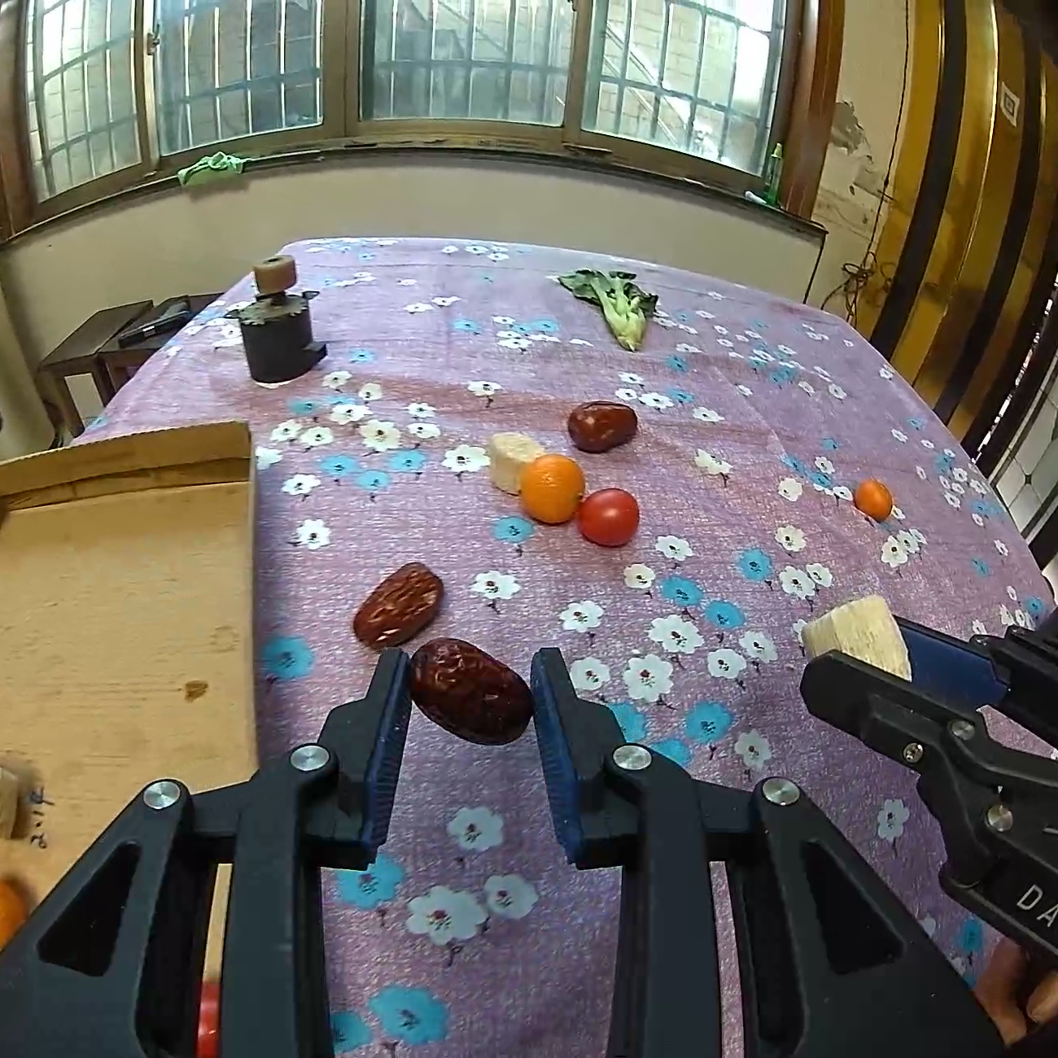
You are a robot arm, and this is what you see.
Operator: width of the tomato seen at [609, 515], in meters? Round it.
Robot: roughly 0.03 m
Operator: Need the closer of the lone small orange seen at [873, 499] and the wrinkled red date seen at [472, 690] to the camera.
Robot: the wrinkled red date
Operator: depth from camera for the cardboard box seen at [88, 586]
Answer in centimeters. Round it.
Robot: roughly 21 cm
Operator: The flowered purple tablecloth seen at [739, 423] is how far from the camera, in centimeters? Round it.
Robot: roughly 35 cm
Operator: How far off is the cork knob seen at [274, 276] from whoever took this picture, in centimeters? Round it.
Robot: roughly 32 cm
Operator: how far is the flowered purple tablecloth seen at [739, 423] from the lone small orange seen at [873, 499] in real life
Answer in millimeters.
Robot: roughly 125 mm
